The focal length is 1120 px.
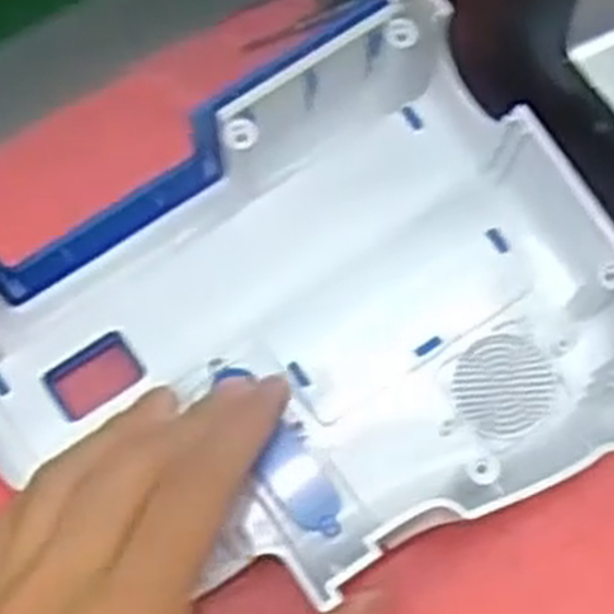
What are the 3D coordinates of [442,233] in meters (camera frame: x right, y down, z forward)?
(0.042, -0.023, 0.348)

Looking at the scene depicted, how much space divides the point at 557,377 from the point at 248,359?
0.308 feet

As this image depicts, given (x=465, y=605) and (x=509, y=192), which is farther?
(x=509, y=192)

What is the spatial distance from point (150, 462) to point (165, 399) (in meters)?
0.047

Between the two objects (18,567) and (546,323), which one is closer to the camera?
(18,567)

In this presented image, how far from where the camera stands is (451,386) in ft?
1.101

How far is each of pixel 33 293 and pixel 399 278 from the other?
11.0 cm

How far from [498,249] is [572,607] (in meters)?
0.110

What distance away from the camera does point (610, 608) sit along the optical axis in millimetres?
322

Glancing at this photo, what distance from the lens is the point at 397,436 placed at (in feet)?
1.094

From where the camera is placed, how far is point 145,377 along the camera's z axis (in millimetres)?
341

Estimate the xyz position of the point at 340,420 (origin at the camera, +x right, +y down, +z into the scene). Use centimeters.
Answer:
(1.0, 3.4, 33.3)

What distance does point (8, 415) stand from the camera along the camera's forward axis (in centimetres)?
34.0

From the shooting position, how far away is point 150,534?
269 millimetres

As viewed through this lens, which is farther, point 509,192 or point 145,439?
point 509,192

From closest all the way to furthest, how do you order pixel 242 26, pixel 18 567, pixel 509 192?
pixel 18 567, pixel 509 192, pixel 242 26

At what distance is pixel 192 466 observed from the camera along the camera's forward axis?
0.279m

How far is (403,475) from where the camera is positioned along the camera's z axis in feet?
1.085

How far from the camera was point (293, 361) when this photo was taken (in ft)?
1.100

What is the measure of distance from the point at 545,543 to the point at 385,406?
0.207 ft

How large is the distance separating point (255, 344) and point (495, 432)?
77 millimetres

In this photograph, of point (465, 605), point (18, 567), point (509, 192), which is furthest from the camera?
point (509, 192)

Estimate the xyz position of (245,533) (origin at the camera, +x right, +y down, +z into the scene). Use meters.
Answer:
(-0.018, 0.065, 0.316)
